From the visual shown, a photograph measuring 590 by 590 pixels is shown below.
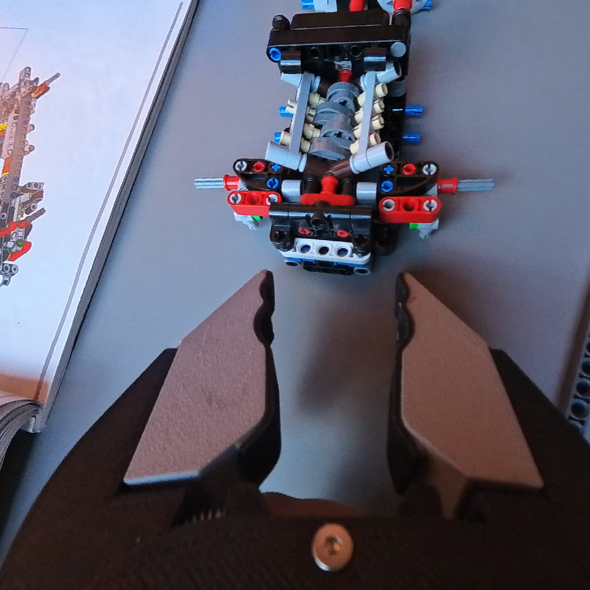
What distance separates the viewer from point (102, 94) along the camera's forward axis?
0.226 meters

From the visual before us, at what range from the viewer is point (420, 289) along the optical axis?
0.113 meters

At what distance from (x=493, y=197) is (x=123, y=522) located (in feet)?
0.560

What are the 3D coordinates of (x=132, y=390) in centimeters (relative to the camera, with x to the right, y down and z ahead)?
(-3.7, 2.2, 8.4)

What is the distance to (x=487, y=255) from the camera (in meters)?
0.142

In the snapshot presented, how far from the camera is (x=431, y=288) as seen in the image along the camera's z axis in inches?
5.71

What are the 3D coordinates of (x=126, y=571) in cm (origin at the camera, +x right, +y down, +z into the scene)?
(-2.3, 3.8, 4.9)

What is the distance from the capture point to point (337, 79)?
15.9 cm

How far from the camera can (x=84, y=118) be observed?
0.735 ft

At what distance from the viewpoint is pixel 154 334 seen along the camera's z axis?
6.86 inches

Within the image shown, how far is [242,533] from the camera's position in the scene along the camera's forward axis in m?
0.051

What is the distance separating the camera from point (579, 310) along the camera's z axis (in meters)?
0.126

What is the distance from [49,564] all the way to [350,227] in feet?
0.389

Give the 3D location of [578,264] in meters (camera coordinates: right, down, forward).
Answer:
(0.120, -0.013, 0.131)
